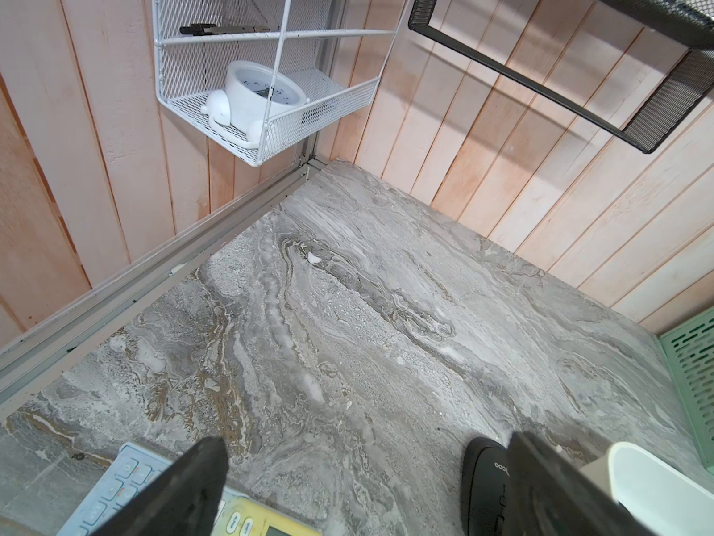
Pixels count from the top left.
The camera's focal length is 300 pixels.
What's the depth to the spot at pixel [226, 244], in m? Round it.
0.40 metres

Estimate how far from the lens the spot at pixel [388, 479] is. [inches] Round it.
11 inches

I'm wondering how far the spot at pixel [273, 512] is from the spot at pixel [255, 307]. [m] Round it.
0.19 metres

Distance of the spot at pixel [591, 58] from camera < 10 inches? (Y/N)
N

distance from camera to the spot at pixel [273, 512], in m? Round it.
0.22 metres

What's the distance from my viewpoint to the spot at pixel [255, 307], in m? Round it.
0.35 metres

